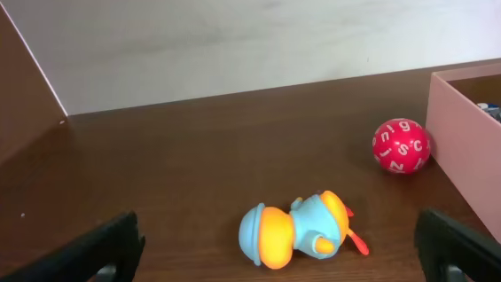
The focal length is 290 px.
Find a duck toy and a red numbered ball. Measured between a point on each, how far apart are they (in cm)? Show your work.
Duck toy: at (310, 230), depth ≈ 24.9 cm
Red numbered ball: at (401, 139), depth ≈ 31.8 cm
Difference in the image plane ≈ 13.0 cm
Depth difference = 31.8 - 24.9 = 6.9 cm
Straight-line distance = √(difference in the image plane² + depth difference²) = √(13.0² + 6.9²) = 14.7 cm
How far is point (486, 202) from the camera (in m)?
0.256
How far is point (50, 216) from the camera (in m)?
0.377
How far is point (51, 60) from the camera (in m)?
0.636
